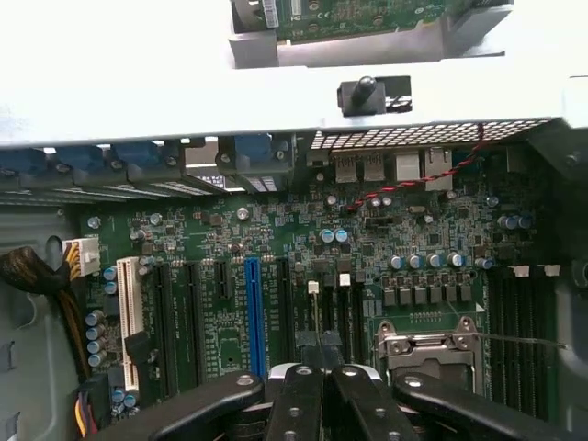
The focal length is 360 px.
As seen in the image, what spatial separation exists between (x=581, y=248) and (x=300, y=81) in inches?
9.16

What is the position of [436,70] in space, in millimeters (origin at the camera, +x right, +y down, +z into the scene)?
(38, -41, 95)

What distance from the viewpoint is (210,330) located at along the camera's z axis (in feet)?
0.812

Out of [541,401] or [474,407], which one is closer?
[474,407]

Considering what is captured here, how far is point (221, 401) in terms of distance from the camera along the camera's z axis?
8.9 centimetres

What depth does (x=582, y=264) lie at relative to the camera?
0.746 feet

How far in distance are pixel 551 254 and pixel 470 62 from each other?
8.31 inches

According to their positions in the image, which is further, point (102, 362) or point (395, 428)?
point (102, 362)

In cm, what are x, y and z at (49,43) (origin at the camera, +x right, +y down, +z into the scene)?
(-17.2, -12.8, 25.2)

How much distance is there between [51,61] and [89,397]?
0.751ft

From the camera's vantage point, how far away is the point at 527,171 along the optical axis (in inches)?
9.77

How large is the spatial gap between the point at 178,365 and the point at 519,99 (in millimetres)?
243

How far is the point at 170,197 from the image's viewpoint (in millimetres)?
245

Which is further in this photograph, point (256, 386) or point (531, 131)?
point (531, 131)

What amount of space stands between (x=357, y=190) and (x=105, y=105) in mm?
179

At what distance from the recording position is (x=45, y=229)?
22.1 cm

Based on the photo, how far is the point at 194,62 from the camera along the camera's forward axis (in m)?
0.254

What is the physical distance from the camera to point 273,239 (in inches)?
9.71

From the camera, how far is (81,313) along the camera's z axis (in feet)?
0.779

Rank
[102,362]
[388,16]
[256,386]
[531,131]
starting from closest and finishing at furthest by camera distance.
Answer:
[256,386], [531,131], [388,16], [102,362]

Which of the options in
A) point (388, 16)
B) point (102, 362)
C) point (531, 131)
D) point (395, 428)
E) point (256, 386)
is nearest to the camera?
point (395, 428)

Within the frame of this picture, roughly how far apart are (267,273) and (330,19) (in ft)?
0.542

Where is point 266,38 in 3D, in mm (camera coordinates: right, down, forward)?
(-16, -115, 220)
